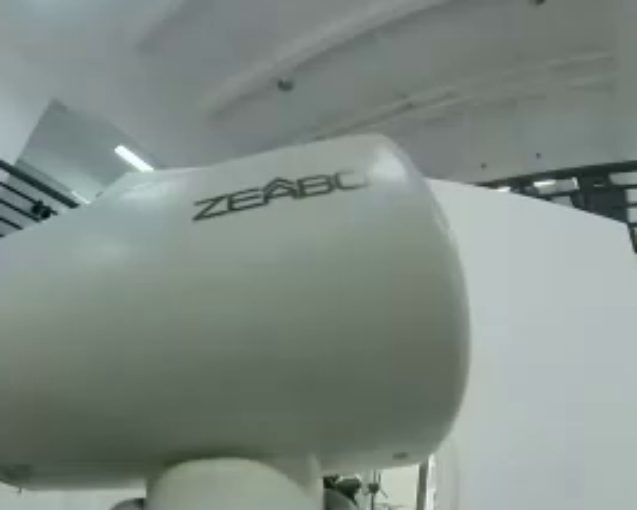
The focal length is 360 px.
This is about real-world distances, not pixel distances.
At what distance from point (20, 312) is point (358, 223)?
0.253 ft

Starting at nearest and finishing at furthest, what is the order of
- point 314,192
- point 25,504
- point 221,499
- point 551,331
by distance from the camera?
1. point 221,499
2. point 314,192
3. point 551,331
4. point 25,504

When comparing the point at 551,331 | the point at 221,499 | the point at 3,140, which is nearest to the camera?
the point at 221,499

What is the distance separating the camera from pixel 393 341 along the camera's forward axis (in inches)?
2.66

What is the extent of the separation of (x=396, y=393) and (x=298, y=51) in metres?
5.231

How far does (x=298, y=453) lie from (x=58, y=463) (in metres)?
0.061

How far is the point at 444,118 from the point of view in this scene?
5206mm

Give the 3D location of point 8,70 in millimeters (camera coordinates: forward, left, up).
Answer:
(3309, 3311, 2439)

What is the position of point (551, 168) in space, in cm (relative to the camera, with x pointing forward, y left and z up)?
(545.1, -350.6, 145.4)

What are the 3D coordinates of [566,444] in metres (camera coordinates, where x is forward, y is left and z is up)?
(0.781, -0.658, -0.422)

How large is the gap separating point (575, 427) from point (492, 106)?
5045 millimetres

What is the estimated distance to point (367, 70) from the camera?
4.817m

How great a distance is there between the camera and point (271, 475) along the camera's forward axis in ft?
0.209

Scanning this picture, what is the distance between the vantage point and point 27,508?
1.122m

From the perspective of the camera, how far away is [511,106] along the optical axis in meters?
4.849

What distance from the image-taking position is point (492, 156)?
554.9 cm

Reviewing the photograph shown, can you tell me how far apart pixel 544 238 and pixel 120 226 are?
1294 mm

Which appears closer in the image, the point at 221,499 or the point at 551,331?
the point at 221,499

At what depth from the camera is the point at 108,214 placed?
0.081 meters

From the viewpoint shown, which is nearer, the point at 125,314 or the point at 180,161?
the point at 125,314

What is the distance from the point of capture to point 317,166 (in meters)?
0.084

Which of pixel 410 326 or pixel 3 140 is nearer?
pixel 410 326
